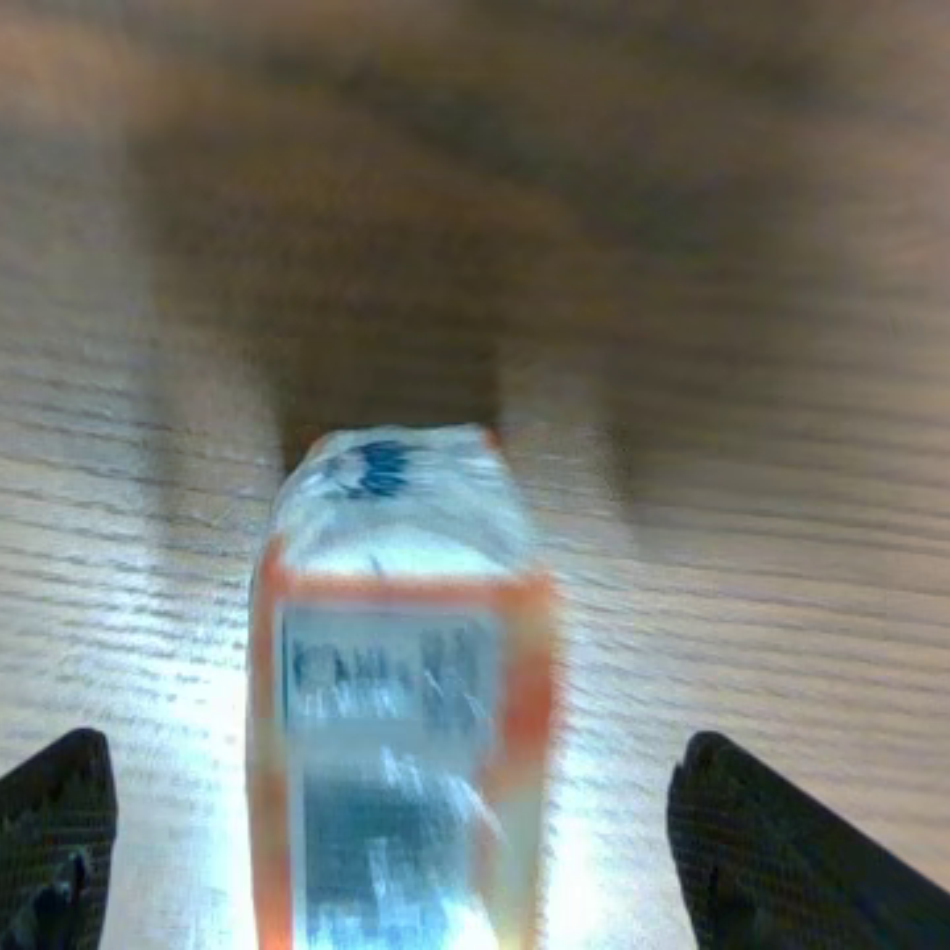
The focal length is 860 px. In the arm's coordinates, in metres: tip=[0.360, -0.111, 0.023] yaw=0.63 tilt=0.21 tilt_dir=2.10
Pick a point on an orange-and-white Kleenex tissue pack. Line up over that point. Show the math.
Orange-and-white Kleenex tissue pack: pixel (399, 584)
Going straight down, the gripper lands at: (378, 778)
Offset right in the picture: about 0.002 m
Offset up in the picture: about 0.028 m
Picture right, in the arm's axes = (cos(yaw), sin(yaw)) = (cos(0.63), sin(0.63)) = (0.808, 0.589)
Picture up, in the arm's axes = (-sin(yaw), cos(yaw)) = (-0.589, 0.808)
Move = offset right * picture right + offset up * picture up = 0.002 * (0.808, 0.589) + 0.028 * (-0.589, 0.808) = (-0.015, 0.024) m
New position = tip + move = (0.360, -0.111) + (-0.015, 0.024) = (0.345, -0.087) m
Distance to move = sqrt((-0.015)^2 + 0.024^2) = 0.028 m
Lined up before the move (within 0.02 m)? 0.028 >= 0.02, so no
